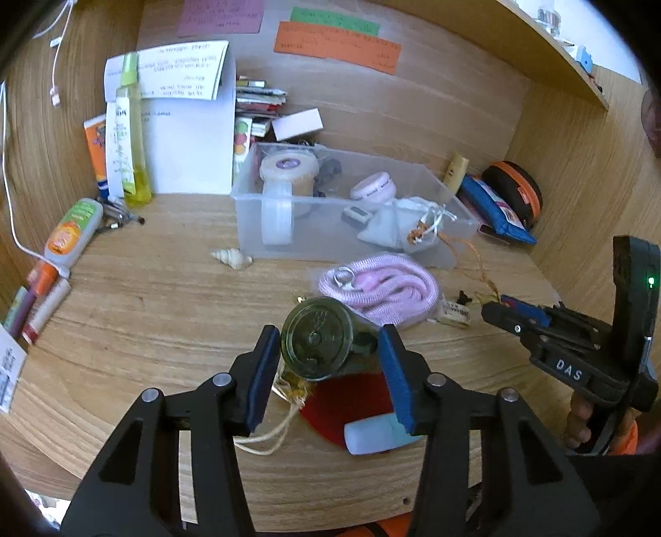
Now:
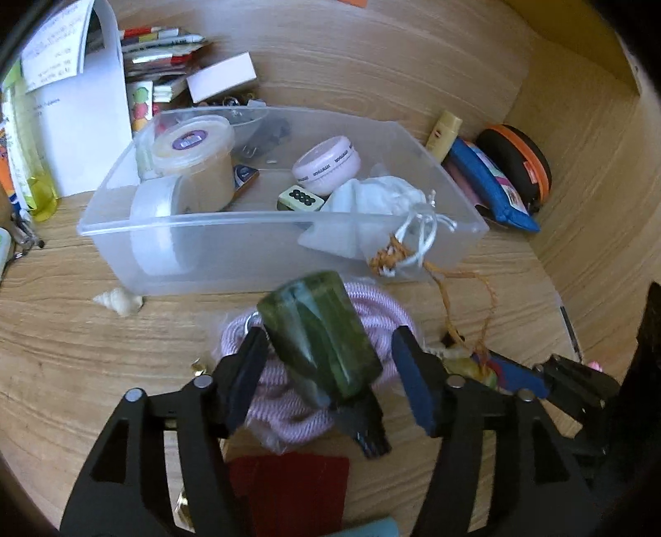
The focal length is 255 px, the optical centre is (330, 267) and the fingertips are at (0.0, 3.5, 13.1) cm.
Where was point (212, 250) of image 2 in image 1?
[303, 234]
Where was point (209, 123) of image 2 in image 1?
[299, 155]
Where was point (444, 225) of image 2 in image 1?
[448, 216]
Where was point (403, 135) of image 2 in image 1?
[425, 173]
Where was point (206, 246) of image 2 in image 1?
[299, 231]
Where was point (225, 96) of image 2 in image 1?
[300, 138]
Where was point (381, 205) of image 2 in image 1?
[411, 211]
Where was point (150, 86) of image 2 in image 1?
[250, 122]
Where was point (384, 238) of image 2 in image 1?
[415, 224]
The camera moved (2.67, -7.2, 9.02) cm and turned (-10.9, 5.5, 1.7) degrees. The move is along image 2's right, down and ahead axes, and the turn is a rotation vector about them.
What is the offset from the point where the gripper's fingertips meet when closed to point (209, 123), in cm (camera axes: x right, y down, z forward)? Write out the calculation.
Same point in image 1: (299, 155)
Lens distortion: too large to triangulate
Depth ≈ 16.3 cm
Right of the camera ≈ -9.7 cm
Down from the camera ≈ -11.6 cm
Offset = (right, down, depth) - fingertips = (-9.7, -11.6, 16.3) - (0.0, 3.5, 13.1) = (-9.7, -15.1, 3.2) cm
Would the fingertips close on that exact spot? no
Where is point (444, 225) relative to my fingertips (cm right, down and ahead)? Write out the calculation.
Same point in image 1: (448, 216)
Lens distortion: too large to triangulate
Depth ≈ 14.5 cm
Right of the camera ≈ 7.1 cm
Down from the camera ≈ -2.6 cm
Offset = (right, down, depth) - fingertips = (7.1, -2.6, 14.5) - (0.0, 3.5, 13.1) = (7.1, -6.1, 1.4) cm
Would the fingertips close on that exact spot? no
